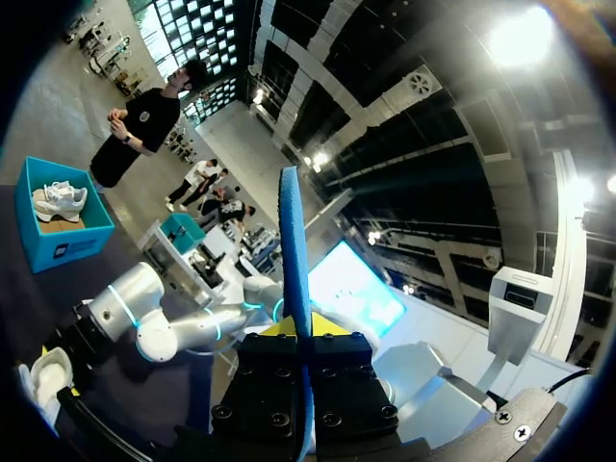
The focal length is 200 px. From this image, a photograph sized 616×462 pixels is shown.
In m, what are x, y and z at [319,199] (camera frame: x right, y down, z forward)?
(0.499, -1.403, 7.802)

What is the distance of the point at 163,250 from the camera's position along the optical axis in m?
1.455

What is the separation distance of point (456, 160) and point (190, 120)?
8.713m

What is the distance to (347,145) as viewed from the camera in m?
5.236

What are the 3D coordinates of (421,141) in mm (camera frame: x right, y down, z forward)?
(2337, -1913, 3348)

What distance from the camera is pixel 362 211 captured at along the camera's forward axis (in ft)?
22.147

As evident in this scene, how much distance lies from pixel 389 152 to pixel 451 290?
4.386 meters

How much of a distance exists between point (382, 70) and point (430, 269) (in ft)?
17.991

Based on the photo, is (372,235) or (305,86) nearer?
(305,86)

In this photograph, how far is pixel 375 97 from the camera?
340.4cm

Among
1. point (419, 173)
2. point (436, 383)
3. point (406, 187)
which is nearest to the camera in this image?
point (436, 383)

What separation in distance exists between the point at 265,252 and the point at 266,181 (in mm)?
3651

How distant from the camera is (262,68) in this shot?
5159 mm

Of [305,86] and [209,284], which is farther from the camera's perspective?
[305,86]

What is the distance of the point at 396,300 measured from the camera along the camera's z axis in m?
1.872

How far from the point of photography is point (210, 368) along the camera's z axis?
2.033ft

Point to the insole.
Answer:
(293,242)

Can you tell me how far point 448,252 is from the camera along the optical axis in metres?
4.371
